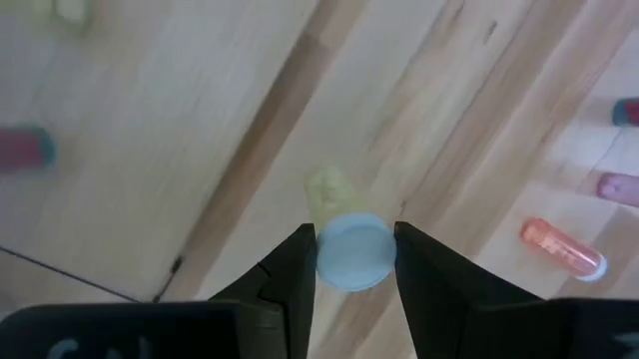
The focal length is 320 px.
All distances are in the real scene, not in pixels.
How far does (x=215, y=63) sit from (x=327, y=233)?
0.348 ft

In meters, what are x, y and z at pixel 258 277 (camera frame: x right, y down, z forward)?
(-0.014, 0.020, 0.068)

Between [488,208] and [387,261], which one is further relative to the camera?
[488,208]

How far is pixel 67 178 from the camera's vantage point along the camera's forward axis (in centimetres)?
15.4

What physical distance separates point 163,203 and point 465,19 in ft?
0.717

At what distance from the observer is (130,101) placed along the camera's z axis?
0.151 metres

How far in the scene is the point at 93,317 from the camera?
3.5 centimetres

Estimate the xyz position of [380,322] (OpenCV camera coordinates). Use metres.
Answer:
(0.046, 0.111, 0.254)

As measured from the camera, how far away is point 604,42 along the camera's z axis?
23.2 centimetres

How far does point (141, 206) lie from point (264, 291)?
129mm

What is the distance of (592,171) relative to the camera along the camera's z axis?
0.254 meters

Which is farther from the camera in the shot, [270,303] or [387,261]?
[387,261]

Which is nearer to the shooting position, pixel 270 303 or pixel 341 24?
pixel 270 303

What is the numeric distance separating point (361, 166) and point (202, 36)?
0.125 meters

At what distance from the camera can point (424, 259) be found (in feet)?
0.252

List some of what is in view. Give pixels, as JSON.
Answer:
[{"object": "small yellow medicine bottle", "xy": [326, 189]}]

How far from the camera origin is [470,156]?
0.235m

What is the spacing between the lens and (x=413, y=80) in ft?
0.711
